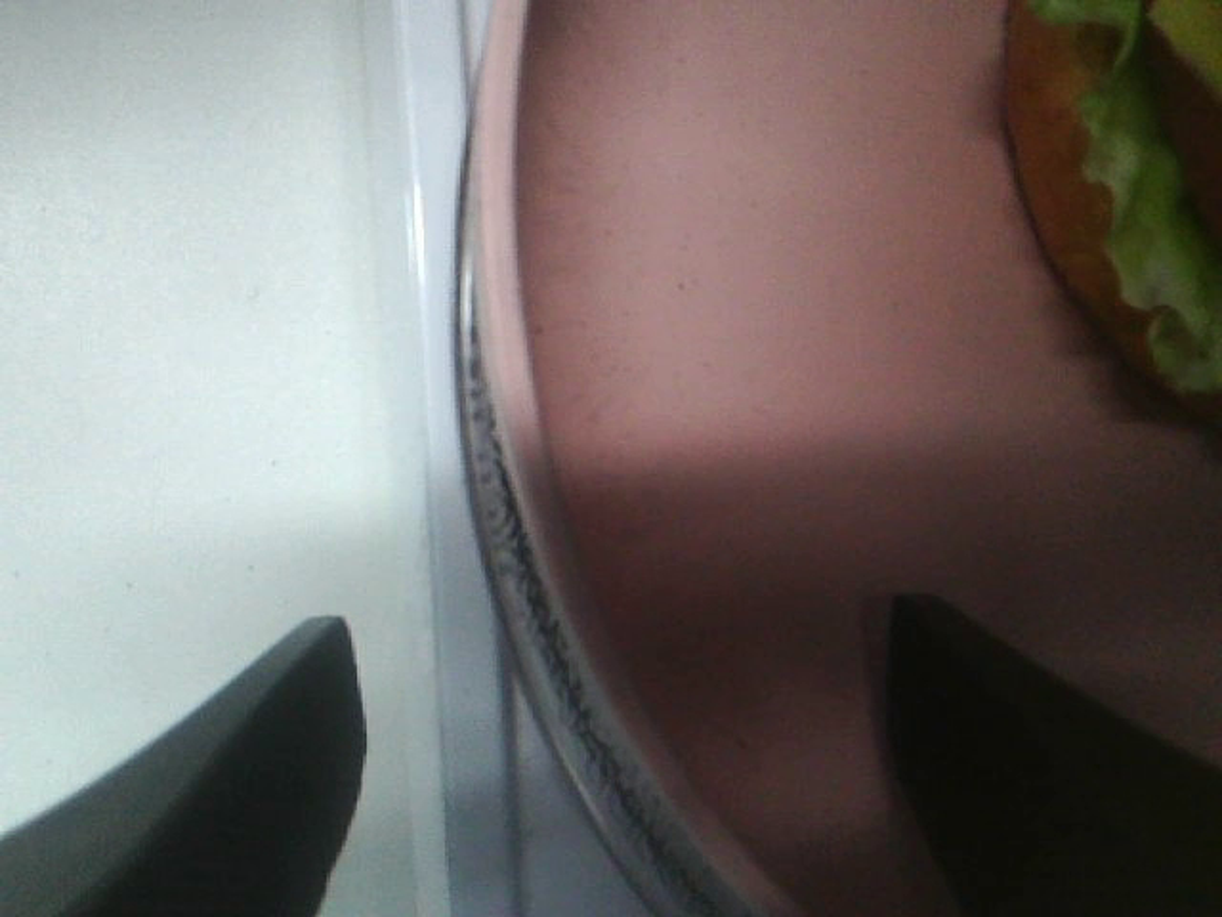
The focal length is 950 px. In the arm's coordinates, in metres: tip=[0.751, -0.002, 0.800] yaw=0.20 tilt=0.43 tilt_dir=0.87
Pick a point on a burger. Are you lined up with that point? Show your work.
Burger: pixel (1114, 81)
Going straight down, the gripper lands at: (613, 672)
Error right in the picture ≈ 0.052 m
Error up in the picture ≈ 0.072 m
Picture right, in the arm's axes = (cos(yaw), sin(yaw)) = (cos(0.20), sin(0.20)) = (0.980, 0.199)
Picture up, in the arm's axes = (-sin(yaw), cos(yaw)) = (-0.199, 0.980)
Move = error right × picture right + error up × picture up = 0.052 × (0.980, 0.199) + 0.072 × (-0.199, 0.980) = (0.037, 0.081) m
New position = tip + move = (0.751, -0.002) + (0.037, 0.081) = (0.788, 0.079) m
Distance to move = √(0.037² + 0.081²) = 0.089 m
Lined up (within 0.02 m)? 0.089 ≥ 0.02, so no
